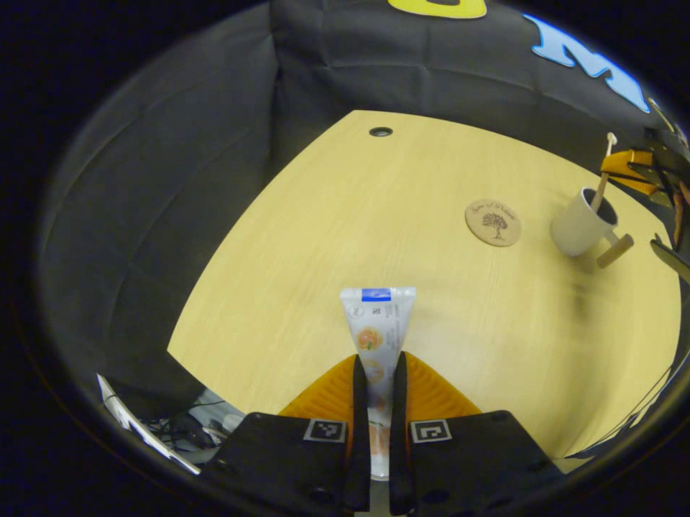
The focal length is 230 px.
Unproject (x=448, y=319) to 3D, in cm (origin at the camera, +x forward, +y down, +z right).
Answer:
(25.6, 8.9, 12.9)

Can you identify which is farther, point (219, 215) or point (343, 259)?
point (219, 215)

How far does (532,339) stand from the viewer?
0.214m

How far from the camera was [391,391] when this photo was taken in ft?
0.353

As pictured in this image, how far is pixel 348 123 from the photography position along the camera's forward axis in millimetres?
582

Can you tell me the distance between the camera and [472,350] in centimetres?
22.8

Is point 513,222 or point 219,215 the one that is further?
point 219,215

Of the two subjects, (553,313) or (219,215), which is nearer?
(553,313)

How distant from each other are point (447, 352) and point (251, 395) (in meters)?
0.268

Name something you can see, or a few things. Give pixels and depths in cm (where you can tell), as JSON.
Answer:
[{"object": "white toothpaste tube", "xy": [376, 327], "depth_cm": 11.8}, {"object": "pale wooden worktop", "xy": [351, 215], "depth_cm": 36.7}, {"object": "round wooden coaster", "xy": [493, 222], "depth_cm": 31.6}, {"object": "white cup", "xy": [578, 224]}]

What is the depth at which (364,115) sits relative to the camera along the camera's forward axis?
0.620m

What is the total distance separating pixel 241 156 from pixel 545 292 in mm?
1003

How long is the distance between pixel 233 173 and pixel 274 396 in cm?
82.3

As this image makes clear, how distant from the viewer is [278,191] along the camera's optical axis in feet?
1.414

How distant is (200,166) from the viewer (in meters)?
0.579

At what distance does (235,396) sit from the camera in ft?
0.779

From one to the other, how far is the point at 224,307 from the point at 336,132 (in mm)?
562

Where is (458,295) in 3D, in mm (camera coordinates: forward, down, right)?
(270, 56, 149)
